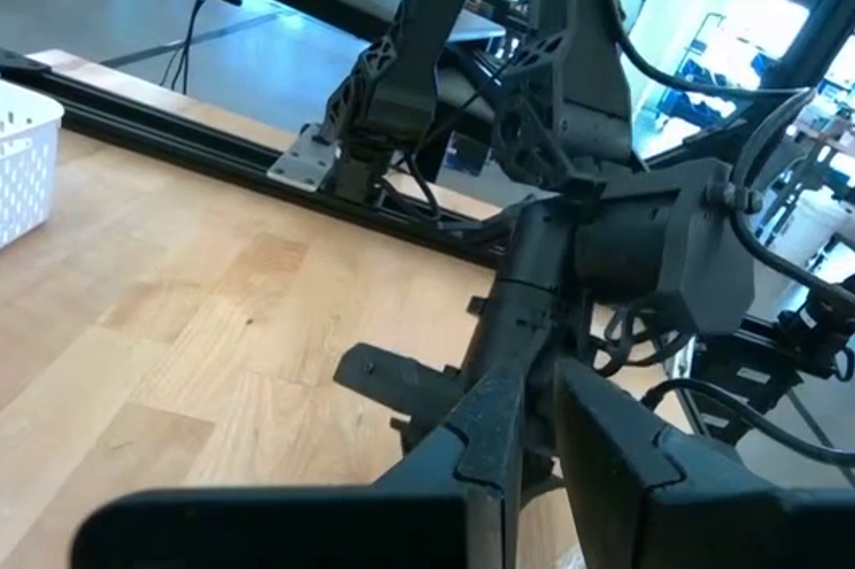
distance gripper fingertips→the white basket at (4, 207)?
roughly 386 mm
